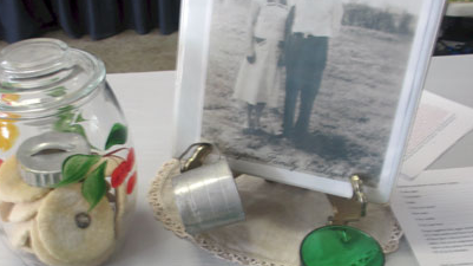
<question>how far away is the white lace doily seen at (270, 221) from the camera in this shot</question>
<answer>~86.1 cm</answer>
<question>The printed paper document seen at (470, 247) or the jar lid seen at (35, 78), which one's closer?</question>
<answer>the jar lid</answer>
